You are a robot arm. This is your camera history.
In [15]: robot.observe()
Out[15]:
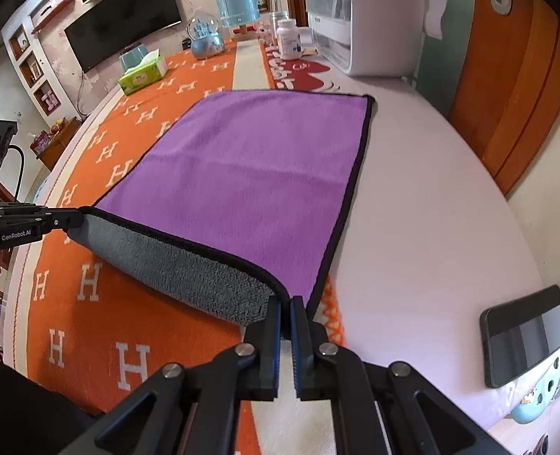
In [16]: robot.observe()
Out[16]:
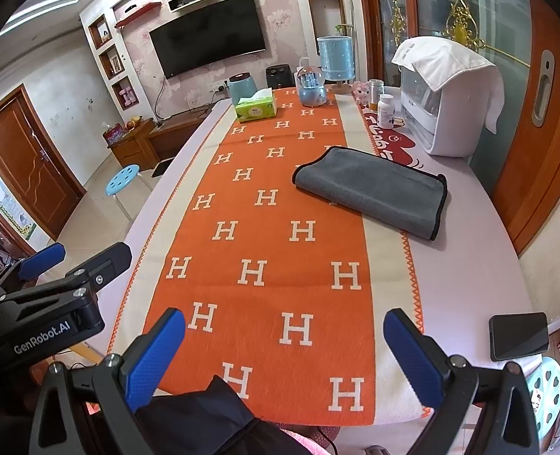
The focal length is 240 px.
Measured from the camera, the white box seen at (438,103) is 15.1 inches away.
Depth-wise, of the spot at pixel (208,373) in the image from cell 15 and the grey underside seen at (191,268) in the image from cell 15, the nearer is the spot at pixel (208,373) in the image from cell 15.
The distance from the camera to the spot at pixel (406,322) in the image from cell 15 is 5.9 inches.
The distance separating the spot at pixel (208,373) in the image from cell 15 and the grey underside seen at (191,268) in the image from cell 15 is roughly 3.8 inches.
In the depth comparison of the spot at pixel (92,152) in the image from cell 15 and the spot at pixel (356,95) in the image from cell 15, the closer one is the spot at pixel (356,95) in the image from cell 15.
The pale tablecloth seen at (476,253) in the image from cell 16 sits 12.3 inches from the camera.
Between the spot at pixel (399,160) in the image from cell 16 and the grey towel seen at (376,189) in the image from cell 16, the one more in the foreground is the grey towel seen at (376,189) in the image from cell 16.
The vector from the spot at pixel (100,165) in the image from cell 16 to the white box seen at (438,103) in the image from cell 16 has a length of 159.3 inches.
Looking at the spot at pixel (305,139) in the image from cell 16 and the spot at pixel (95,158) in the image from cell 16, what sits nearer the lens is the spot at pixel (305,139) in the image from cell 16.
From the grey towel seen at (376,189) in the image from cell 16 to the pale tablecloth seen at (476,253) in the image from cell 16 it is 9.1 inches.
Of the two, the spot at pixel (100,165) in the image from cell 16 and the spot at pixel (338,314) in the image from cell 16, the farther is the spot at pixel (100,165) in the image from cell 16.
